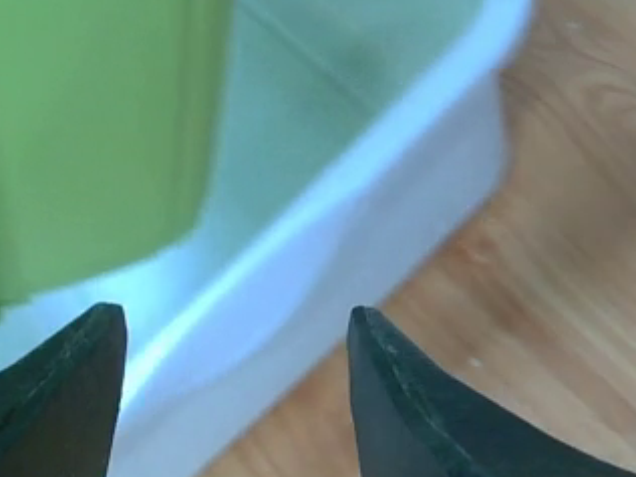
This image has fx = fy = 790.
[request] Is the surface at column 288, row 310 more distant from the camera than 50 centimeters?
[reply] Nope.
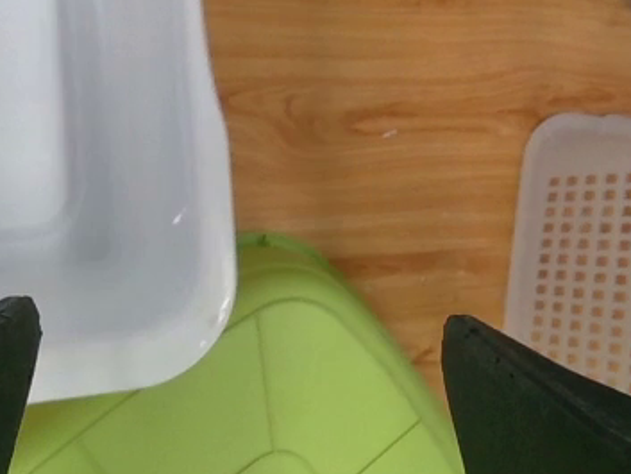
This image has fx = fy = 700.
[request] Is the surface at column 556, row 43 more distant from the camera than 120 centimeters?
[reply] Nope.
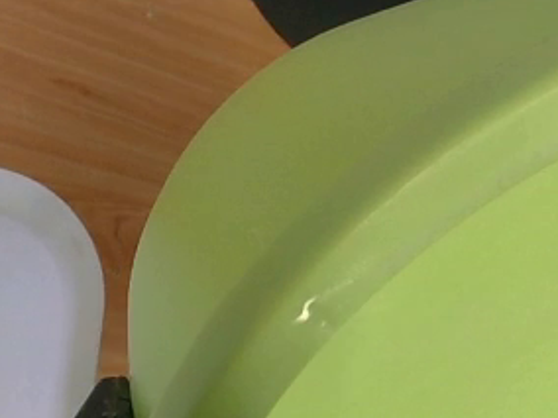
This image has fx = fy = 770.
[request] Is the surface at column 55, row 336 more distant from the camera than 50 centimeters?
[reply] Nope.
